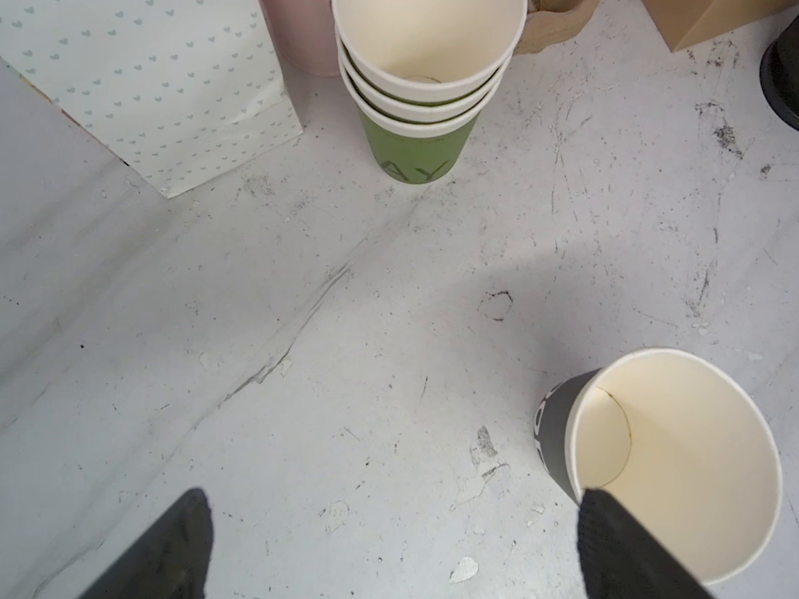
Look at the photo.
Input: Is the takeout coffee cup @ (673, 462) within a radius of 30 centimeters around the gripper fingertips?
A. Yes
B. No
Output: A
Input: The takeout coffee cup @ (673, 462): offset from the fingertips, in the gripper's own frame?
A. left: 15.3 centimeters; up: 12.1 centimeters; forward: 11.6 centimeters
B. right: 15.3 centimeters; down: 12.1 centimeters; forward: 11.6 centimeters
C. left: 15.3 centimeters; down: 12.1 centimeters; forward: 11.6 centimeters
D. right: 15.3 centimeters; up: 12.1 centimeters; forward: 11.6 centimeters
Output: B
